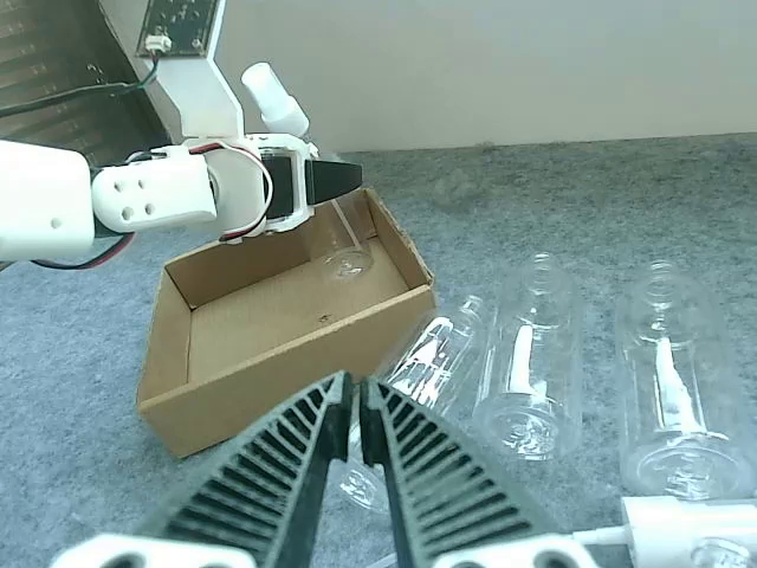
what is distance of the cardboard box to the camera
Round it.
Approximately 14in

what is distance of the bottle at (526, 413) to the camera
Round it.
Approximately 9in

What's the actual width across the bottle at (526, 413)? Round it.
Approximately 2in

